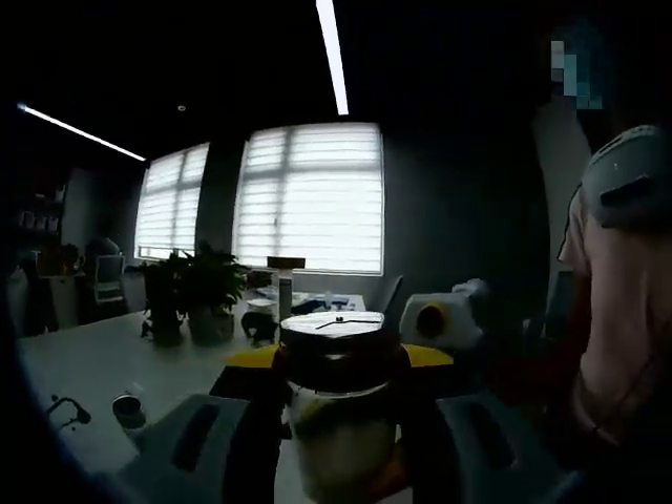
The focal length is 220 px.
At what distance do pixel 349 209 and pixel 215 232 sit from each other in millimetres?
1653

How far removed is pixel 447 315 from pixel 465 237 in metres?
2.197

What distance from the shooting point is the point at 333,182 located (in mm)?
2369

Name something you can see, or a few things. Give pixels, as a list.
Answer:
- pale shirt (620, 316)
- small cup (128, 410)
- bottle (341, 441)

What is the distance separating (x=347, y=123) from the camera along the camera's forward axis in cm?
236.7

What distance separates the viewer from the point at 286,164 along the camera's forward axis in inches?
95.47

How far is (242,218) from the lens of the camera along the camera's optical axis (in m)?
2.439

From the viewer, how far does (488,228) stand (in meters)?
1.943

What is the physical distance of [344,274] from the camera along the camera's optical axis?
2.307 m

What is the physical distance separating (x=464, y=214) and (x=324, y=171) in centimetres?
159.0

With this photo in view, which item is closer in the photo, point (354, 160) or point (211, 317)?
point (211, 317)

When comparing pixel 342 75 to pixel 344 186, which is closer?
pixel 342 75

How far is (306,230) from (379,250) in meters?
0.816

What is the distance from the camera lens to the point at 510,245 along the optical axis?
187.6 cm

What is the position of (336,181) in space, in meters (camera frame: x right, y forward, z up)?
(-0.073, 2.367, 0.757)

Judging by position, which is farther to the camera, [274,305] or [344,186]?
[344,186]

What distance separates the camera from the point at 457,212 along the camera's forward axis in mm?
2044

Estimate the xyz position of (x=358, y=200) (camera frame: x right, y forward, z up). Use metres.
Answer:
(0.166, 2.337, 0.533)
